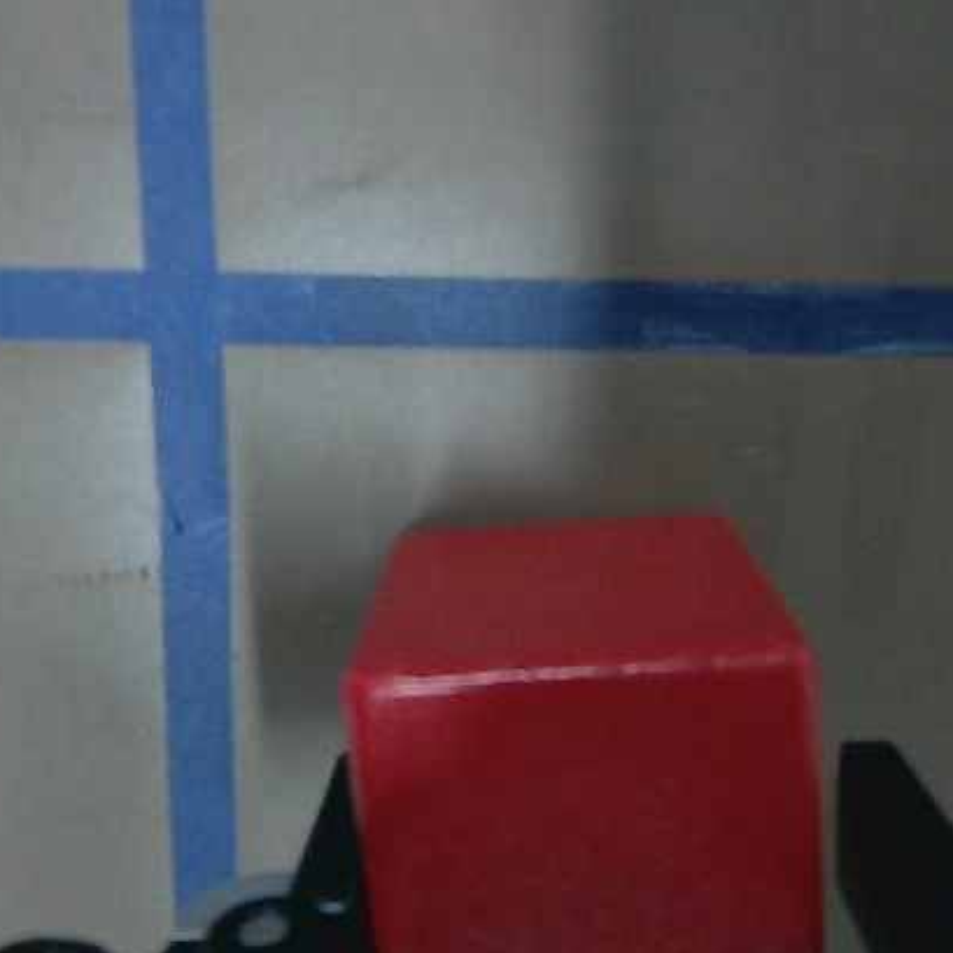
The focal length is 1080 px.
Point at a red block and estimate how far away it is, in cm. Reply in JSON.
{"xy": [579, 697], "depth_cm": 11.7}
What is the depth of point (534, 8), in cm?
14.6
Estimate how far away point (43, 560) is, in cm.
16.3
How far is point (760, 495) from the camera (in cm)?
16.2
